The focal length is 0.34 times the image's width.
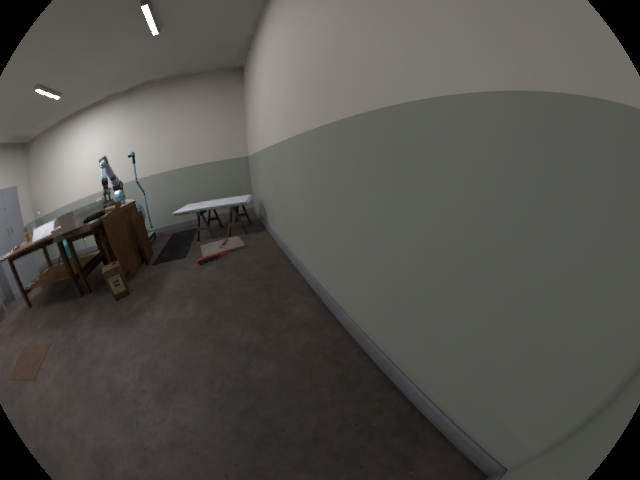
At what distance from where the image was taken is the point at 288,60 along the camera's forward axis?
43.48 inches

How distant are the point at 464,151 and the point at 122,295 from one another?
243.0 centimetres

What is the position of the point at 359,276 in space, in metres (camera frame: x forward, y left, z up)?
(0.924, -0.172, -0.159)

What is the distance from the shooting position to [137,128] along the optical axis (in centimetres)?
245.2

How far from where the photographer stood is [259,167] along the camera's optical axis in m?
2.659

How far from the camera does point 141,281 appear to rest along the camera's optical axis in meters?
1.639

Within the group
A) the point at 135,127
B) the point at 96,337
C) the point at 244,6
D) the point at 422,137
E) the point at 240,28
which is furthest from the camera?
the point at 135,127

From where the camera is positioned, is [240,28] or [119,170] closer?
[240,28]

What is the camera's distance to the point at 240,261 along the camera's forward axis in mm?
2005

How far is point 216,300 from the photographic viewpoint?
141.8cm

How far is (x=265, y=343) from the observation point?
1.054 m

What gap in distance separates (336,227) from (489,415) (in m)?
0.988

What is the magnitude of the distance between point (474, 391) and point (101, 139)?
5198mm

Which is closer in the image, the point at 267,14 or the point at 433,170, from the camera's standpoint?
the point at 433,170

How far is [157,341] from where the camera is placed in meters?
0.979

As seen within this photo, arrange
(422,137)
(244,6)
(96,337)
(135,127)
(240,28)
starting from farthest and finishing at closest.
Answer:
(135,127)
(240,28)
(244,6)
(96,337)
(422,137)

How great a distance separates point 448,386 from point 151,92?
16.053 feet

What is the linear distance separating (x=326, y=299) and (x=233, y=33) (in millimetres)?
3291

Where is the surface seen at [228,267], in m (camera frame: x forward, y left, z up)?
(1.896, 0.857, -0.258)

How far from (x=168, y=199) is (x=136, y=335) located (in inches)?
115.36

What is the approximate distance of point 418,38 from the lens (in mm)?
345

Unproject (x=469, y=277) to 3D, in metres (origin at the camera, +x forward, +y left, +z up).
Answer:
(0.430, -0.360, -0.090)

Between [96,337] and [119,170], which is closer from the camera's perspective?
[96,337]
